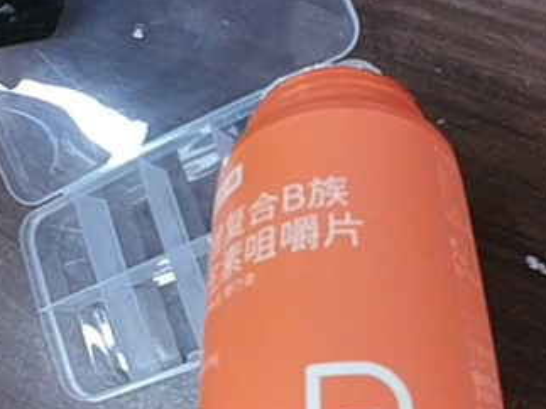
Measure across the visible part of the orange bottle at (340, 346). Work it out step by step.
True size ≈ 4.7 cm
Endpoints: (202, 346), (494, 346)
Apparent size = 494 - 202 = 292 px
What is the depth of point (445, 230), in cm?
9.5
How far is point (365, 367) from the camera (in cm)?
7.5
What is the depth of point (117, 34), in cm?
19.0
